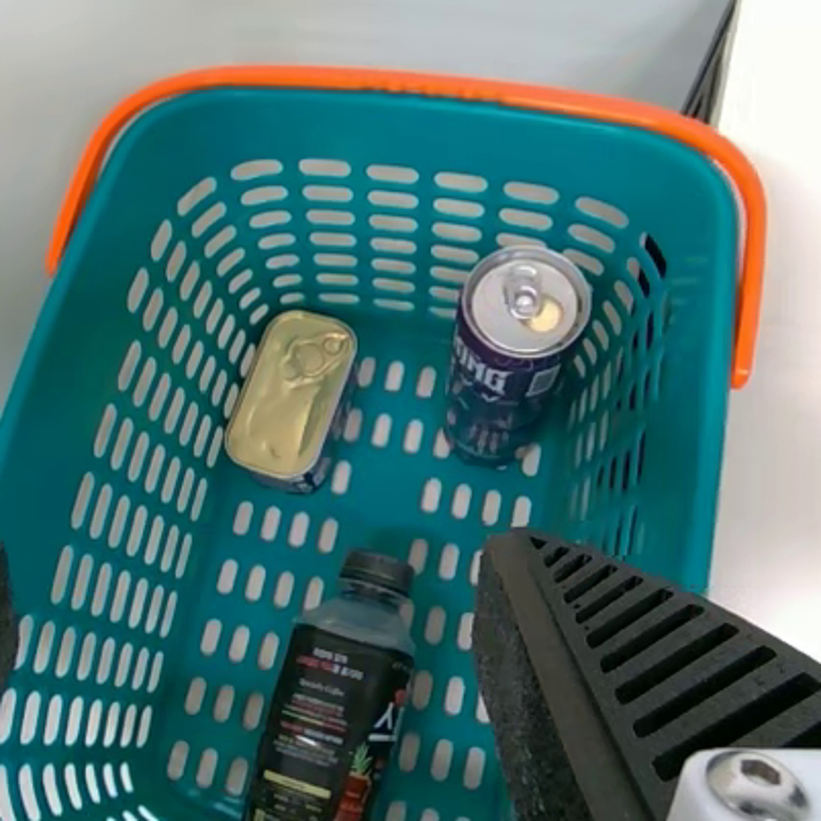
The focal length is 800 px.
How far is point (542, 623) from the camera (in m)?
0.10
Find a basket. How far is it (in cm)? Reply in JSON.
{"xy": [246, 195], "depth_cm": 41.9}
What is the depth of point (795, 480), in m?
0.33
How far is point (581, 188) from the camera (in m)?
0.37
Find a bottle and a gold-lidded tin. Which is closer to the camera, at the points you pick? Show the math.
Bottle: pixel (346, 672), depth: about 39.4 cm
Gold-lidded tin: pixel (291, 409), depth: about 46.1 cm
Comparison: 39.4 < 46.1
Answer: bottle
